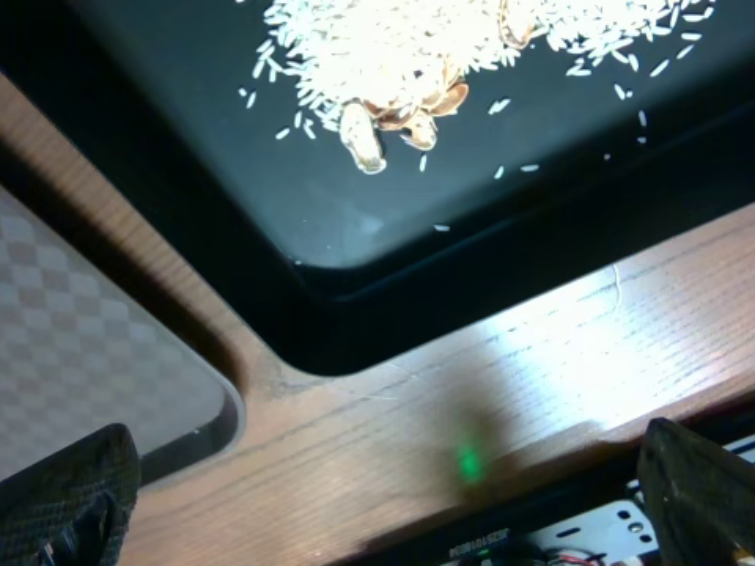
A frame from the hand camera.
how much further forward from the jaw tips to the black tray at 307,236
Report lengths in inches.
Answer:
about 5.3 inches
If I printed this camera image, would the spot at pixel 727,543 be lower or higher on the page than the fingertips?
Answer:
lower
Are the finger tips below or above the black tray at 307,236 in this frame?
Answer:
below
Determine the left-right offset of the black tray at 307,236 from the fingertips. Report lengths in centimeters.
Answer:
3.1 centimeters to the left
